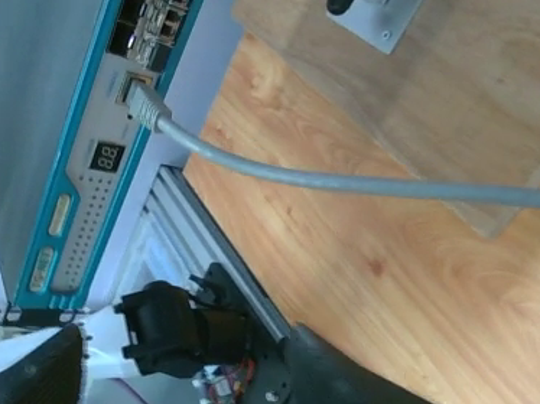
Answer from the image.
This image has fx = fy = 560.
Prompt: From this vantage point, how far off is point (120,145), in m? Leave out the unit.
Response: 0.27

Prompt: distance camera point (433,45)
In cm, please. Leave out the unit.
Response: 48

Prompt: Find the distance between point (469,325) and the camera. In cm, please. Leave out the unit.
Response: 43

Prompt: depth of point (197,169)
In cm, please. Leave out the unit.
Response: 76

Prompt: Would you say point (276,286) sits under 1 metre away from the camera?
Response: yep

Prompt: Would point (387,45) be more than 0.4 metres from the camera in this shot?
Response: yep

